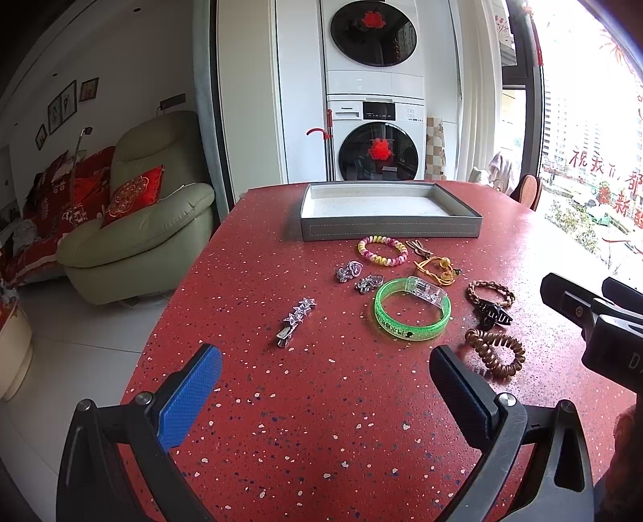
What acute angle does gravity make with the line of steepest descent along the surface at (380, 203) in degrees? 89
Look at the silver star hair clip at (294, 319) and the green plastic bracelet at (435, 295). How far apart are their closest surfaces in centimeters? 5.9
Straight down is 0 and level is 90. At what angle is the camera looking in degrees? 58
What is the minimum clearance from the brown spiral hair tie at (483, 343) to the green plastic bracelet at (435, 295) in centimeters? 2.1
